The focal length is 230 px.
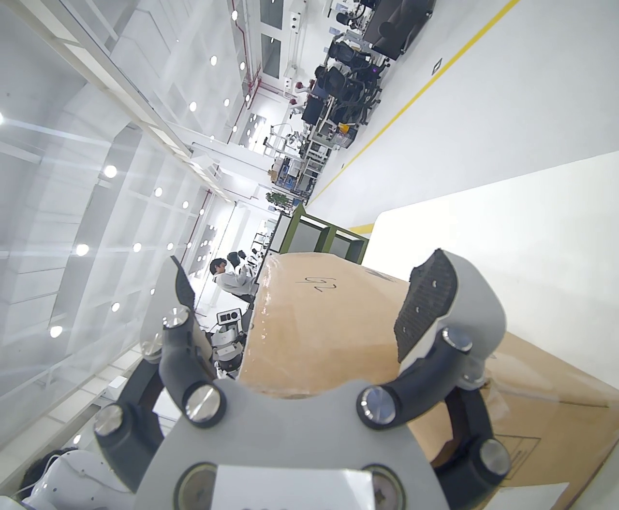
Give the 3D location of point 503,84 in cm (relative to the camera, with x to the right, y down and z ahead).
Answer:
(114.8, -90.4, 112.8)

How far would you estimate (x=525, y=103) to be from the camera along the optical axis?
3.158 ft

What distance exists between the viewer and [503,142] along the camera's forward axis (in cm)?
104.1

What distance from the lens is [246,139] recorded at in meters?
5.63

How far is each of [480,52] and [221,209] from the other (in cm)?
551.6

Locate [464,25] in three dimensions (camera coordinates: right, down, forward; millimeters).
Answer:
(1463, -1917, 1734)

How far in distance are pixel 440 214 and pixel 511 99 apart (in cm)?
126.7

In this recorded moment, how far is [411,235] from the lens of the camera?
485 mm

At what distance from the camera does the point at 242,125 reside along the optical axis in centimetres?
564.7

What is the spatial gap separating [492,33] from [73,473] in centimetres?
274.0

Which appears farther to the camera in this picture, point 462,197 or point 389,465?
point 462,197

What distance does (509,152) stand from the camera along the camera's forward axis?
0.99 metres

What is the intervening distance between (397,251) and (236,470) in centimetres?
53.6

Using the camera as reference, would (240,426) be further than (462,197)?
No

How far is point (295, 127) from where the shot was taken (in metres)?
5.54

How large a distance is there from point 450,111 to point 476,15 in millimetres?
952

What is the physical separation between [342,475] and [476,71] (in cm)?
220.8

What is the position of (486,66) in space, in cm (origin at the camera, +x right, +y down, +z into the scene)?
(122.0, -115.6, 130.8)

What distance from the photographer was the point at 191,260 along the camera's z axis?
5808 mm

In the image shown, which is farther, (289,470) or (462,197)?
(462,197)

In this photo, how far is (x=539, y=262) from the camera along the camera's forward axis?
224 millimetres
